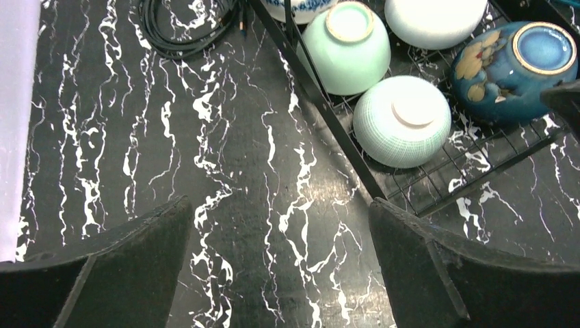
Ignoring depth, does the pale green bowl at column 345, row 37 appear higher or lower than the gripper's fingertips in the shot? In the shot, the pale green bowl at column 345, row 37 appears higher than the gripper's fingertips.
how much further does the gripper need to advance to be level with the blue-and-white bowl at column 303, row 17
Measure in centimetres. The blue-and-white bowl at column 303, row 17: 30.3 centimetres.
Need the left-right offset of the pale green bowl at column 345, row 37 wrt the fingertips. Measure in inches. Roughly 2.8 inches to the right.
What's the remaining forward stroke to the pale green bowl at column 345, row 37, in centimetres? About 24.0 centimetres along the axis.
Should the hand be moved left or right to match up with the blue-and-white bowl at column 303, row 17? The answer is right.
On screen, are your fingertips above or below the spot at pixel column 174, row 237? The fingertips appear above the spot at pixel column 174, row 237 in the image.
